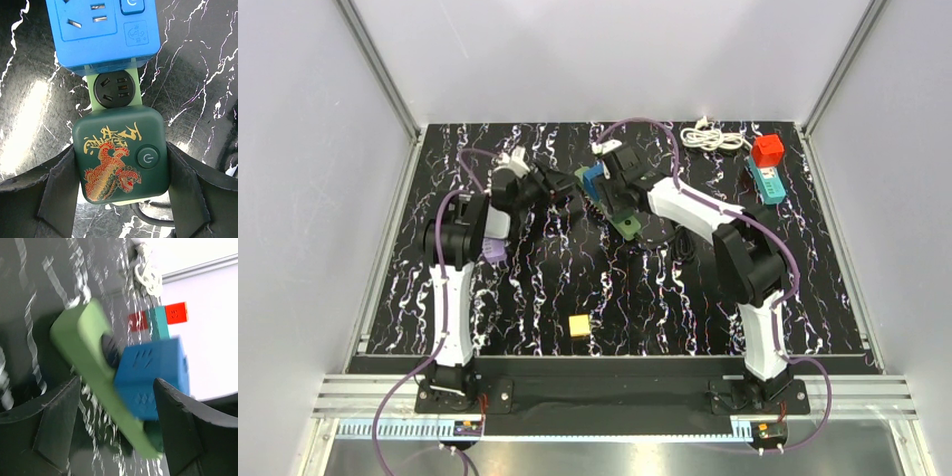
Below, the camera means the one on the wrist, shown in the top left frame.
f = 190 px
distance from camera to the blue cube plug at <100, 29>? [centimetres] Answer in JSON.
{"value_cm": 10.9}

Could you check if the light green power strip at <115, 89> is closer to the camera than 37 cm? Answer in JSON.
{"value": true}

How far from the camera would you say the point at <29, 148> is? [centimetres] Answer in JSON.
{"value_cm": 21.2}

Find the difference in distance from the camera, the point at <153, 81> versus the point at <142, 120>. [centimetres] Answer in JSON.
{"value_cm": 9.0}

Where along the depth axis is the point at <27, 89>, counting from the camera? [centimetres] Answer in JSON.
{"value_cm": 20.2}

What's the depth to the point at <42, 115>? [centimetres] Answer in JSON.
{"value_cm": 20.7}

